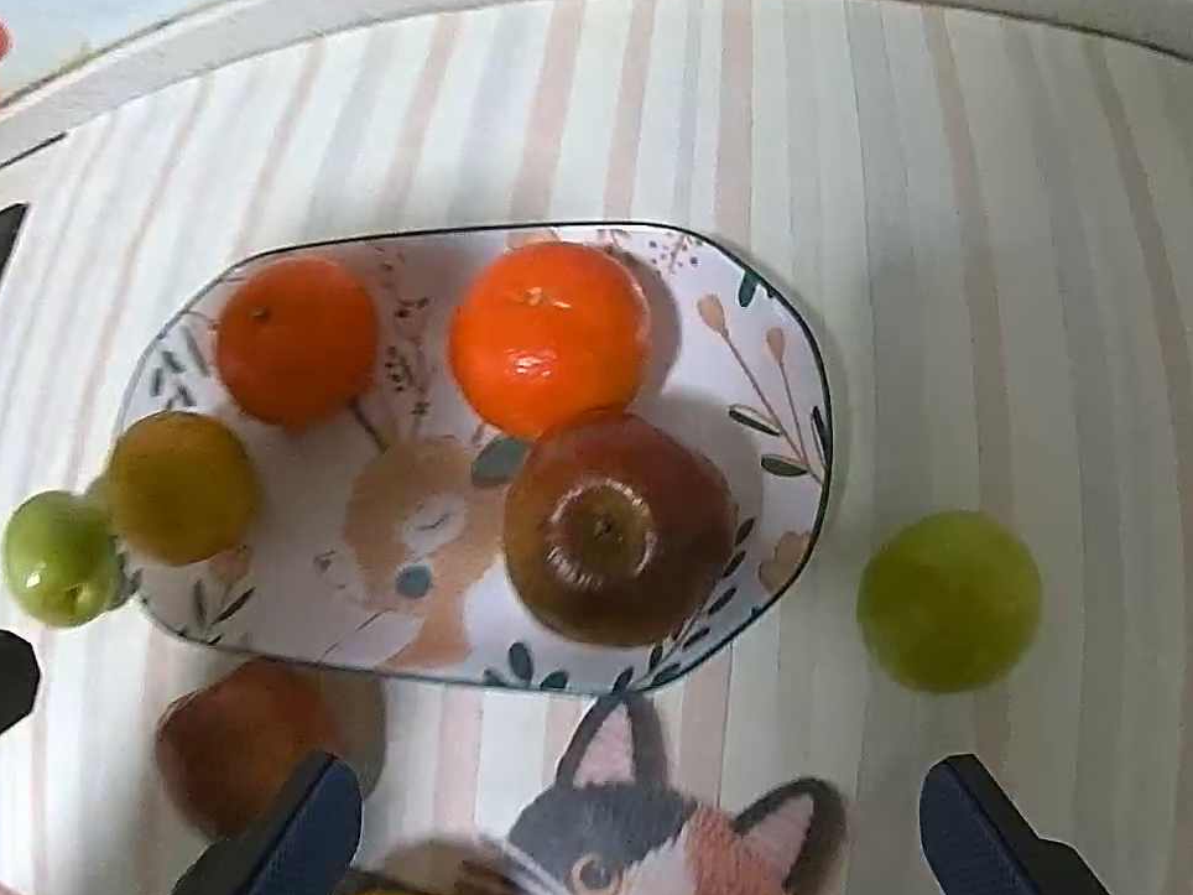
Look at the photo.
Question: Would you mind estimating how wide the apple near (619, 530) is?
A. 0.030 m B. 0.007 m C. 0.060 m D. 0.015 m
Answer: C. 0.060 m

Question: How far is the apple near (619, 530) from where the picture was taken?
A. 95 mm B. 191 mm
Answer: B. 191 mm

